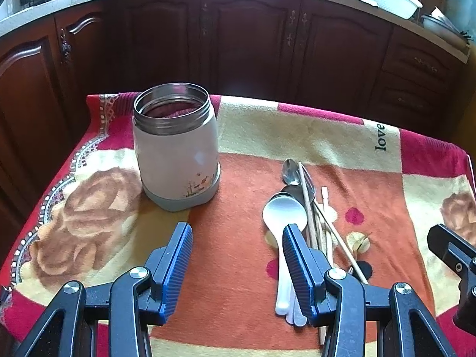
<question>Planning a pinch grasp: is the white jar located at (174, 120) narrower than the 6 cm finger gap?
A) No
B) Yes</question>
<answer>A)</answer>
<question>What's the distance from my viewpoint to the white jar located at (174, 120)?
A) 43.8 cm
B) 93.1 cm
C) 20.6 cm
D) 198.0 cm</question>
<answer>C)</answer>
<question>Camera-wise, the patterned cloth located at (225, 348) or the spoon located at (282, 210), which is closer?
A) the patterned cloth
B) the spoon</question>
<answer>A)</answer>
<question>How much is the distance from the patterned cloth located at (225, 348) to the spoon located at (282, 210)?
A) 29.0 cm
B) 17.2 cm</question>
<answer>B)</answer>
